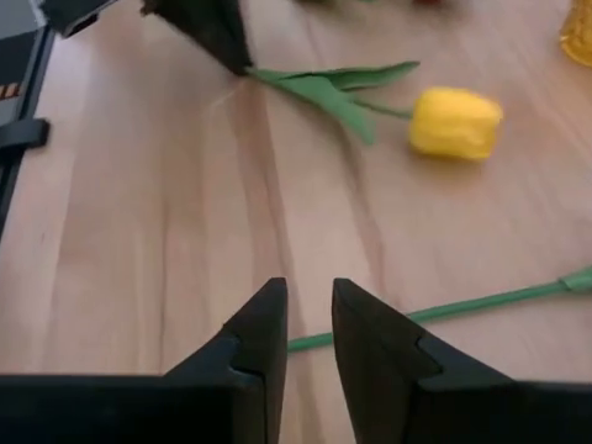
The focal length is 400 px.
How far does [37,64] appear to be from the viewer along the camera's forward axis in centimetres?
34.0

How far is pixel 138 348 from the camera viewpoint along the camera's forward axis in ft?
0.648

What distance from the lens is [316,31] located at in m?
0.308

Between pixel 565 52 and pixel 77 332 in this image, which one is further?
pixel 565 52

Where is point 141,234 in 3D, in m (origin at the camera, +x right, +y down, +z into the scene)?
(-0.093, 0.008, 0.233)

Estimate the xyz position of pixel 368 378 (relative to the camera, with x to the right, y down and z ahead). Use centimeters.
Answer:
(1.4, 3.0, 7.8)

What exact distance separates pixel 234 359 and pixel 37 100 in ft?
1.131

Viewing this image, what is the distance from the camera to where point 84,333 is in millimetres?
205

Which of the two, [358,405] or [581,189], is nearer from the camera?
[358,405]

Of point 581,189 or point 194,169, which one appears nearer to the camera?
point 581,189

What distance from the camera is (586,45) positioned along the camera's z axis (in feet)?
0.816

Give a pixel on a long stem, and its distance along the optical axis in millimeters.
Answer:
(482, 302), 188 millimeters

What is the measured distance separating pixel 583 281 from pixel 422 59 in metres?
0.172

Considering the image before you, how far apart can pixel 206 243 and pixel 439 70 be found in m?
0.190

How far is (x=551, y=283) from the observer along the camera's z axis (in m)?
0.190

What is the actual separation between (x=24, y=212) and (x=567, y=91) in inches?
13.86

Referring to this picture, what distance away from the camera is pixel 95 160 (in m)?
0.270

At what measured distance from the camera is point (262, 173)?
9.64 inches
